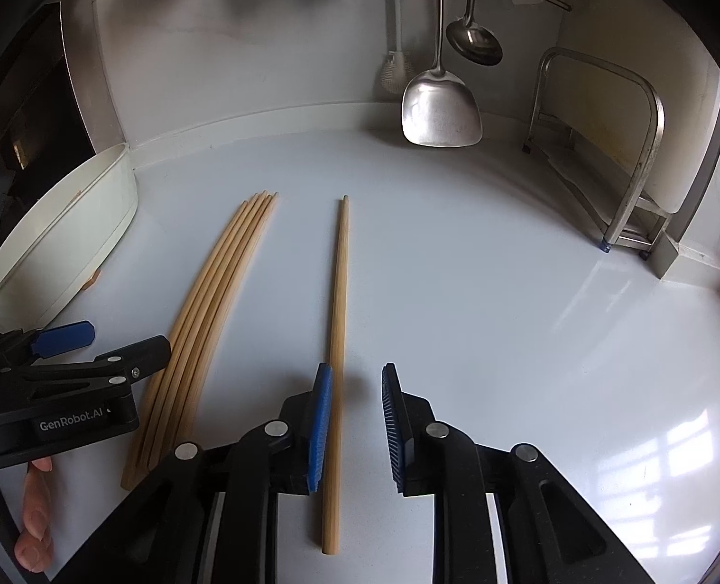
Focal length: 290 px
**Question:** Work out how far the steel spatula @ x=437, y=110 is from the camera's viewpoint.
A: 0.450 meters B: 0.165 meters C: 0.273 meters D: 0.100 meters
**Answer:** C

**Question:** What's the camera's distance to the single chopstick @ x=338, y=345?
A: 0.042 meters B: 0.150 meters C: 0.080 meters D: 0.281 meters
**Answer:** B

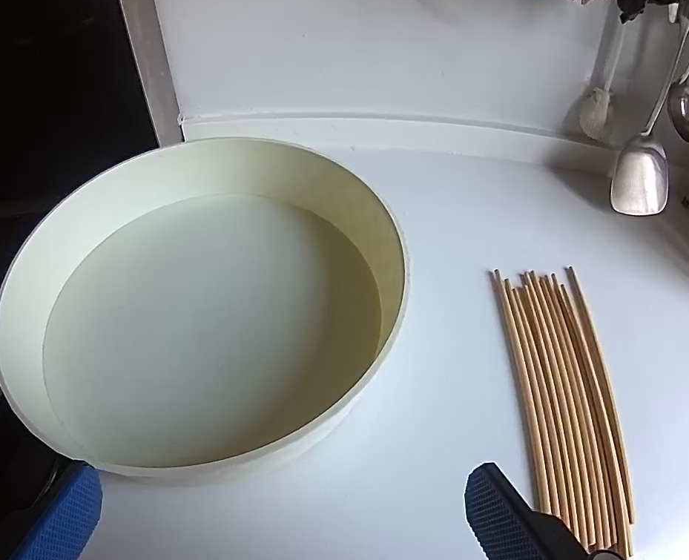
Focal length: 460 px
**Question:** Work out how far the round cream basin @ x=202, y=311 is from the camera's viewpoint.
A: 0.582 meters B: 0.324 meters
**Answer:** B

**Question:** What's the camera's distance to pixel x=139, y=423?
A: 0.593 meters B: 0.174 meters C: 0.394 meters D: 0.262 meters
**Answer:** D

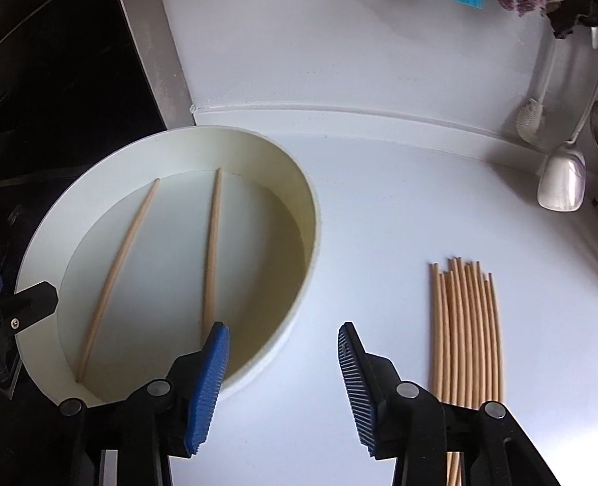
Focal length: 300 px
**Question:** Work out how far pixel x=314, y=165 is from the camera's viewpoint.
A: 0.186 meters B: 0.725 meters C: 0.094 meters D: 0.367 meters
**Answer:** D

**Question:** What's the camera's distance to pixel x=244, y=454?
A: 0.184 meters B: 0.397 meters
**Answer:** A

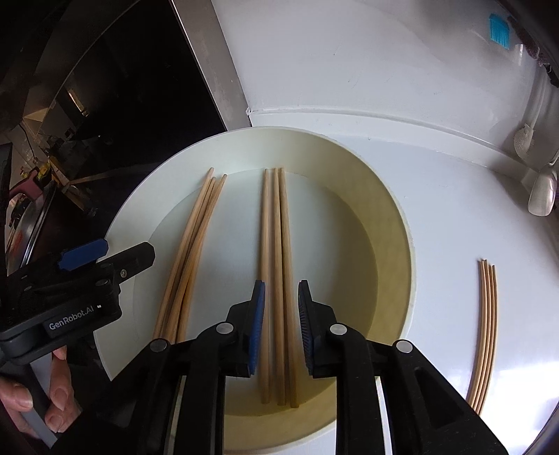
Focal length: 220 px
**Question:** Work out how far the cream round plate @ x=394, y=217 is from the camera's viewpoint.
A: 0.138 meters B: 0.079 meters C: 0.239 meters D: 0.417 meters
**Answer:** A

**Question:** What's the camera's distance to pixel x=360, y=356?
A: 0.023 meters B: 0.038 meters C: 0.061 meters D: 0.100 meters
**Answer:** C

